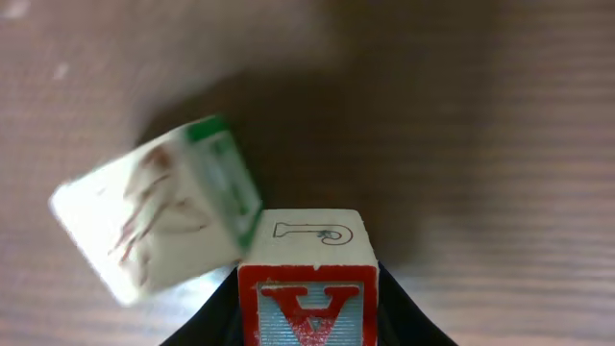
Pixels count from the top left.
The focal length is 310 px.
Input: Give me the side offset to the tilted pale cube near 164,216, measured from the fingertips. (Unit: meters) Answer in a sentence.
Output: The lateral move that lines the hand up with the tilted pale cube near 164,216 is 0.028 m left.
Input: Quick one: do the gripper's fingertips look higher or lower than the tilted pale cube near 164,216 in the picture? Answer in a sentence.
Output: The gripper's fingertips are lower in the picture.
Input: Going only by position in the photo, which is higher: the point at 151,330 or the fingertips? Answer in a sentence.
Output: In the photo, the fingertips appear higher than the point at 151,330.
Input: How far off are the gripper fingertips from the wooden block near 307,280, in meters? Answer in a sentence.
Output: The straight-line distance between the gripper tips and the wooden block near 307,280 is 0.030 m.
